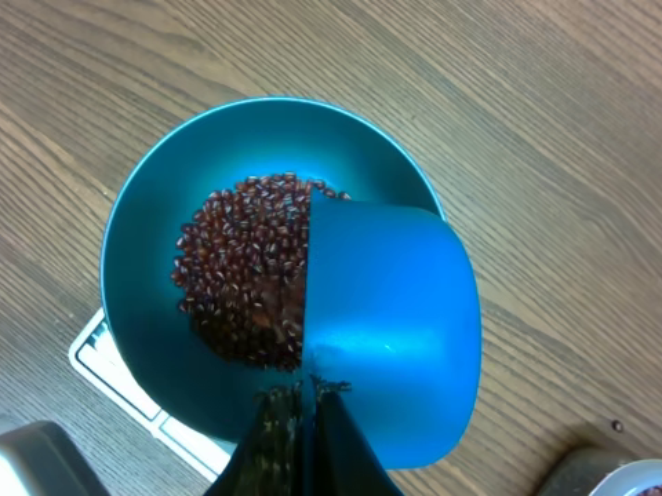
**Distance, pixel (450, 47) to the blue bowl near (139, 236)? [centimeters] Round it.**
25 centimeters.

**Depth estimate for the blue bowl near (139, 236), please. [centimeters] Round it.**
23 centimeters.

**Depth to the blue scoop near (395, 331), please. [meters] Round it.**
0.10 meters.

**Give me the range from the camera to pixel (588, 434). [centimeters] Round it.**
33 centimeters.

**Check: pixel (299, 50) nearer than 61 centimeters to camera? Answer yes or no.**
Yes.

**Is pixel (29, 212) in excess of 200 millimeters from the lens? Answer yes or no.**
Yes.

